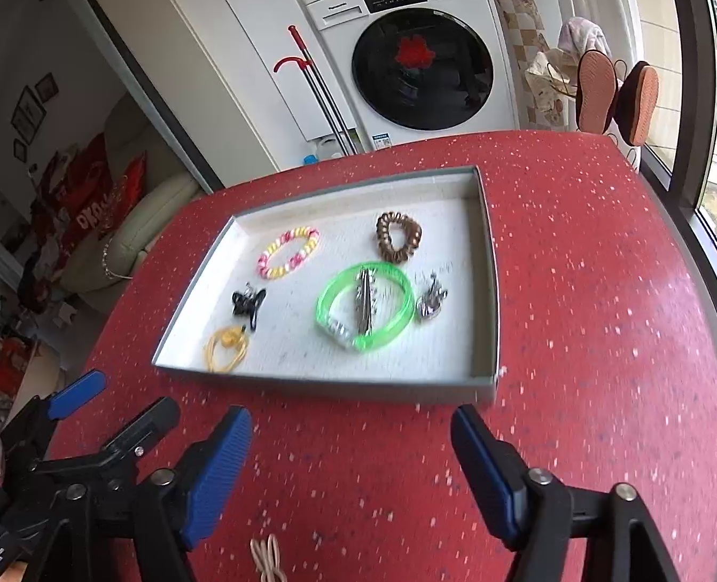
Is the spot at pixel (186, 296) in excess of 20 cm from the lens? yes
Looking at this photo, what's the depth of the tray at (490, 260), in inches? 8.5 in
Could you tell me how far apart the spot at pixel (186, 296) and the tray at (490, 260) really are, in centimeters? 28.9 cm
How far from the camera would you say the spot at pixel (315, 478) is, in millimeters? 184 mm
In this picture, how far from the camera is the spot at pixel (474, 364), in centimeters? 19.4 cm
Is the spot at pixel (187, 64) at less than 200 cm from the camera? yes
